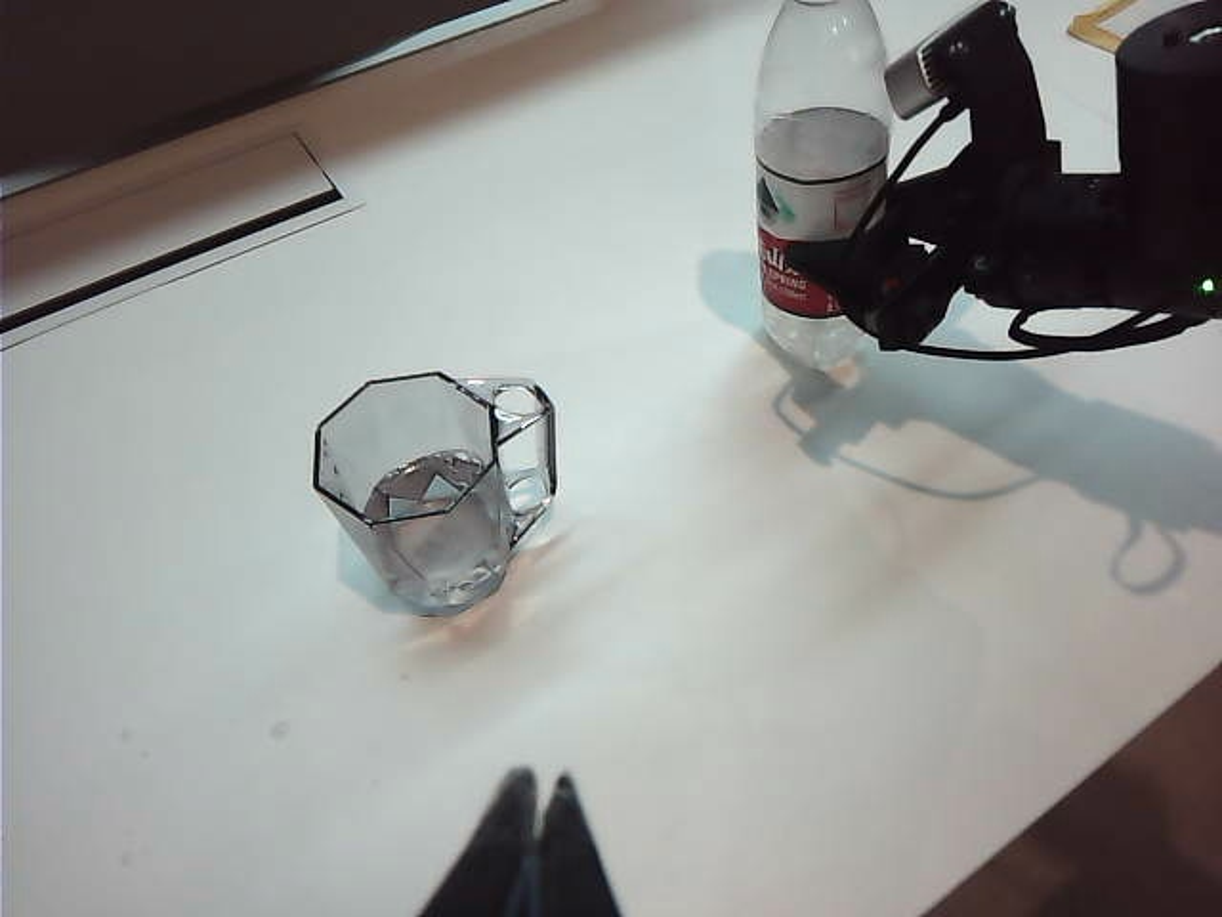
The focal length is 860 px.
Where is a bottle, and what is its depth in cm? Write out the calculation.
Pixel: (821, 94)
Edges: (757, 185), (881, 185)
Span in the image = 881 − 757 = 124 px
True span ≈ 6.1 cm
Distance = focal length × true span ÷ span in the image = 860 × 6.1 ÷ 124 = 42.3 cm
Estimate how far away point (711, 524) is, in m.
0.469
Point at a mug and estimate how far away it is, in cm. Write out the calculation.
Pixel: (434, 467)
Edges: (435, 373), (435, 614)
Span in the image = 614 − 373 = 241 px
True span ≈ 12.3 cm
Distance = focal length × true span ÷ span in the image = 860 × 12.3 ÷ 241 = 43.9 cm
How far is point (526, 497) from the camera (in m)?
0.463
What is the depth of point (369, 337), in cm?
55.5
